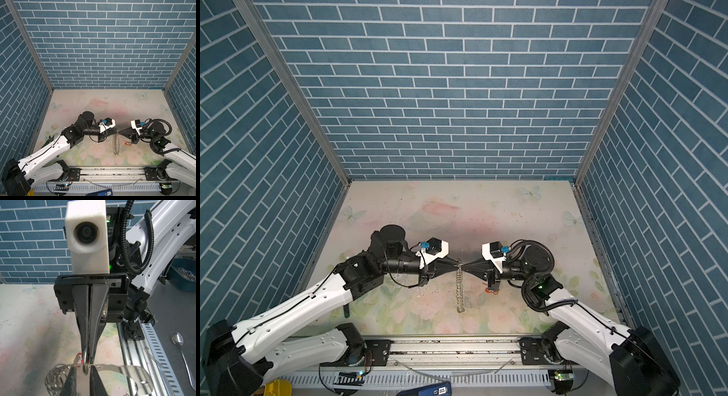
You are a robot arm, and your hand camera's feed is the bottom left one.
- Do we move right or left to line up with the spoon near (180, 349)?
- My answer: right.
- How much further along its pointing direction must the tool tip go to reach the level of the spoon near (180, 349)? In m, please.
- I'd say 0.201 meters.
